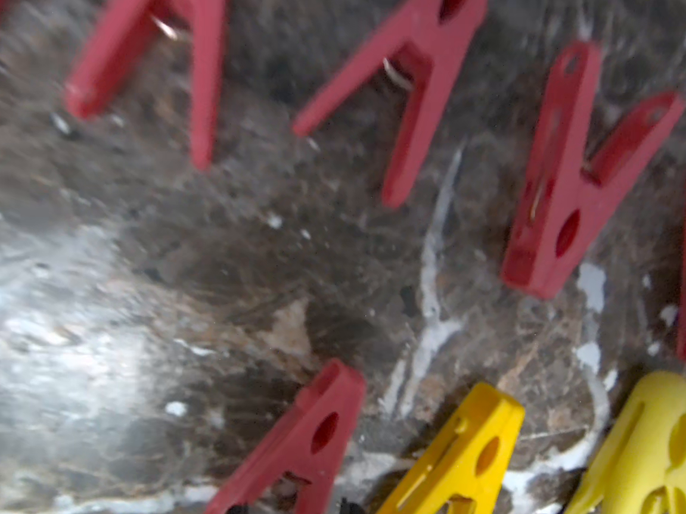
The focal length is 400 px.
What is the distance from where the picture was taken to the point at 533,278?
0.348 ft

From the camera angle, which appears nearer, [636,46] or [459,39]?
[459,39]

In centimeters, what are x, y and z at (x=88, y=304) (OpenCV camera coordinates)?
(-6.3, 1.1, 9.1)

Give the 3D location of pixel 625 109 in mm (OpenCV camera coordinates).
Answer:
(73, -36, 120)

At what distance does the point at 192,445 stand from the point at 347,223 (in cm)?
6.9

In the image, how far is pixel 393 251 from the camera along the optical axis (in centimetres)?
10.9

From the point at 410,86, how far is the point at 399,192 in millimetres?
24

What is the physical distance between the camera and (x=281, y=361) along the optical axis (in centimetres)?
10.5

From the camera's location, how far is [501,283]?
0.118 metres

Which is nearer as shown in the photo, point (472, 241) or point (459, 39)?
point (459, 39)

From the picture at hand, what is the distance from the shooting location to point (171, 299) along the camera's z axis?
0.315 feet

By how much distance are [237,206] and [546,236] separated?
2.97 inches

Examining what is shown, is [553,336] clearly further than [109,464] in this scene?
Yes

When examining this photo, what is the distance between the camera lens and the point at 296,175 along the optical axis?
0.329ft

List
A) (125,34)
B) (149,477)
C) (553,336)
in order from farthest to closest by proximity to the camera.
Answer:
1. (553,336)
2. (149,477)
3. (125,34)

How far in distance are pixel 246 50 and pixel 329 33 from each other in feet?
0.065

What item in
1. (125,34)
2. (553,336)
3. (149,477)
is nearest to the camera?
(125,34)

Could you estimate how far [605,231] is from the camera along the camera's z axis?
124 mm

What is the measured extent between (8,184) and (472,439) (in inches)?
5.05

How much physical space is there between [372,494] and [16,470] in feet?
0.322

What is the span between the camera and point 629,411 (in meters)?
0.129

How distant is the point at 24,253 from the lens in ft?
0.283

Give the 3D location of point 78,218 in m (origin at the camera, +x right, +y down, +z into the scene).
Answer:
(-0.063, -0.008, 0.088)
